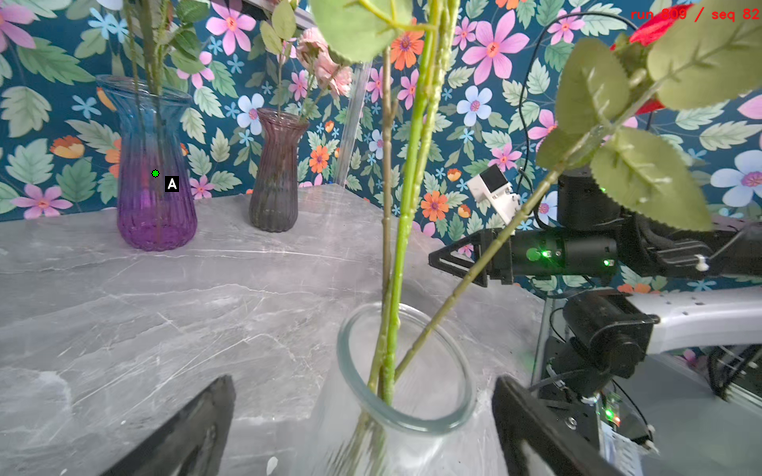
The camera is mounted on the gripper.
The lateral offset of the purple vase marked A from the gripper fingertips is 0.299 meters left.
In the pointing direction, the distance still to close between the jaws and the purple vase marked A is 0.326 meters.
